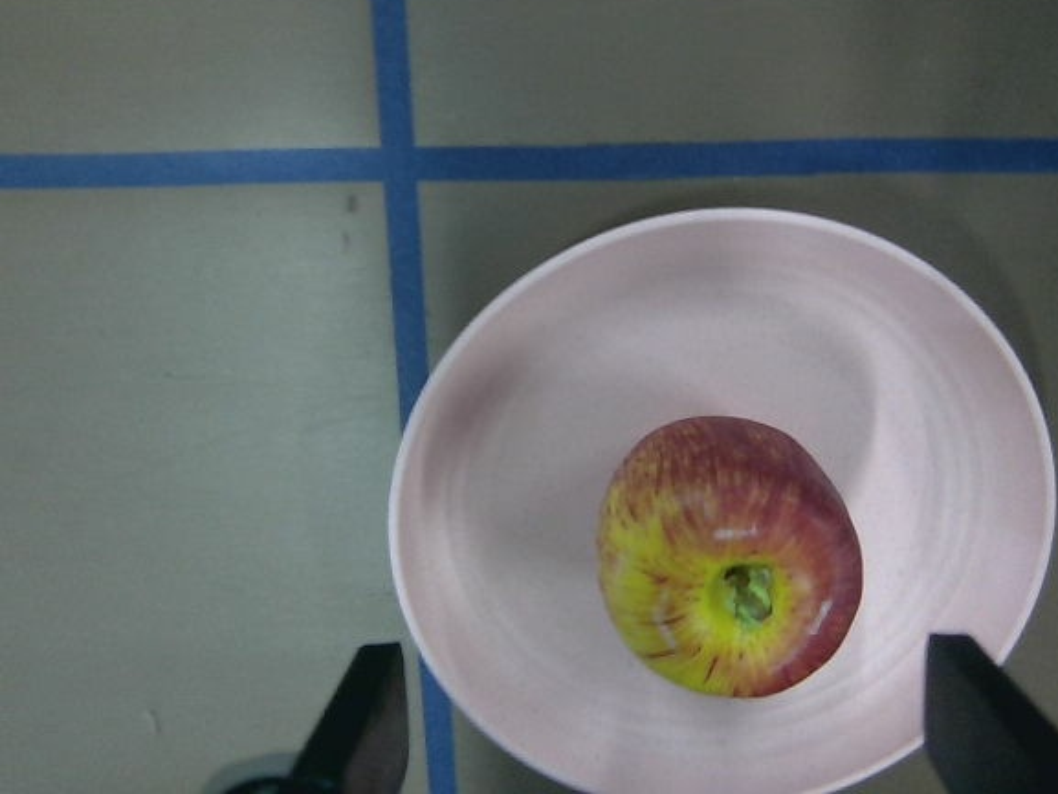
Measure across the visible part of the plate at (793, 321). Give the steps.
True size: about 19.6 cm
Edges: (391, 500), (1053, 500)
Size in the image = 1053 - 391 = 662 px
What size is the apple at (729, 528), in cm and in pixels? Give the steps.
True size: about 7.2 cm
Edges: (729, 417), (729, 695)
Size in the image = 695 - 417 = 278 px
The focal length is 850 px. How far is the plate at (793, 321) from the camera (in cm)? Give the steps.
Depth = focal length * true size / size in the image = 850 * 19.6 / 662 = 25.2 cm
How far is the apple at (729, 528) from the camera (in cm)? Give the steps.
Depth = focal length * true size / size in the image = 850 * 7.2 / 278 = 22.0 cm
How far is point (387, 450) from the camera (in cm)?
27.5
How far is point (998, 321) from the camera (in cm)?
26.3
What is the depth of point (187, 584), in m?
0.29
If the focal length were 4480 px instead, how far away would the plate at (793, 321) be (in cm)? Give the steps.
Depth = focal length * true size / size in the image = 4480 * 19.6 / 662 = 132.6 cm
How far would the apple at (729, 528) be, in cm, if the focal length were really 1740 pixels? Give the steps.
Depth = focal length * true size / size in the image = 1740 * 7.2 / 278 = 45.1 cm
